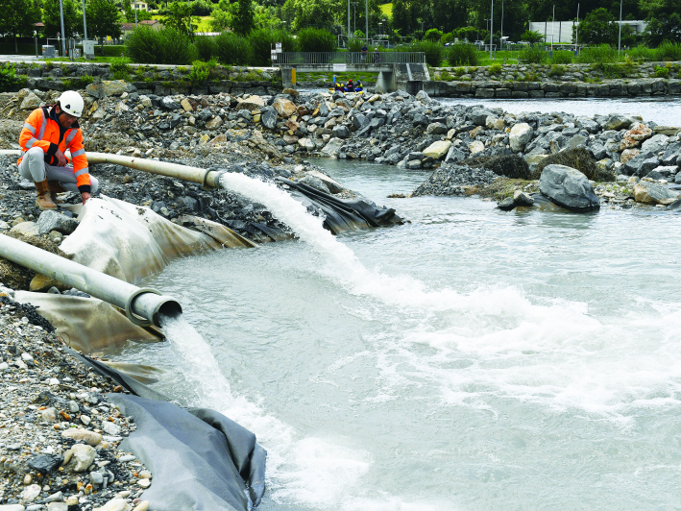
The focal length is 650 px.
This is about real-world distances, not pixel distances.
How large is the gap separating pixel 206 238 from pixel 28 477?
21.1ft

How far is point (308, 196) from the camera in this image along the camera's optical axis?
10.9 meters

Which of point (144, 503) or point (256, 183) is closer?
point (144, 503)

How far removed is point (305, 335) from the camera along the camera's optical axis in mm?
6407

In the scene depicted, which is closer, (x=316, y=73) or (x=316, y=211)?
(x=316, y=211)

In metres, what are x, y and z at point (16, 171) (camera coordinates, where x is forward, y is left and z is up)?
(9.30, 4.59, 1.19)

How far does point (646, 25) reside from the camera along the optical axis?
248 feet

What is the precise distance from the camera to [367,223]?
1117cm

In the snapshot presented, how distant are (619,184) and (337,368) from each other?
10664 millimetres

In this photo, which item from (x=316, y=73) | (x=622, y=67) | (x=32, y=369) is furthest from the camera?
(x=622, y=67)

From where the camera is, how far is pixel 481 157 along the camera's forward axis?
17422 mm

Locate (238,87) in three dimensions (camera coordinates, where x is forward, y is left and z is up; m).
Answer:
(33.84, 5.29, 8.72)

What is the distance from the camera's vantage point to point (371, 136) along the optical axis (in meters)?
23.4

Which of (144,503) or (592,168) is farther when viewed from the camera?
(592,168)

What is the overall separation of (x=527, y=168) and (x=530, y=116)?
5610mm

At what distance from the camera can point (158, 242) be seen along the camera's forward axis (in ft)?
28.5

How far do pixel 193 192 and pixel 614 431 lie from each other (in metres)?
7.31

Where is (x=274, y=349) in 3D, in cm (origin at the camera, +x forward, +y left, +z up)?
(611, 62, -88)

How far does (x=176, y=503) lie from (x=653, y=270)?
23.5 feet

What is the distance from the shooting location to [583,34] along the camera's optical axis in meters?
74.4

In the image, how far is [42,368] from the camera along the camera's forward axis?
434 cm

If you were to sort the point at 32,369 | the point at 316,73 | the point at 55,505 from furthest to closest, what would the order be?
the point at 316,73 → the point at 32,369 → the point at 55,505

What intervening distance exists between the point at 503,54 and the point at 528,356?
60412mm
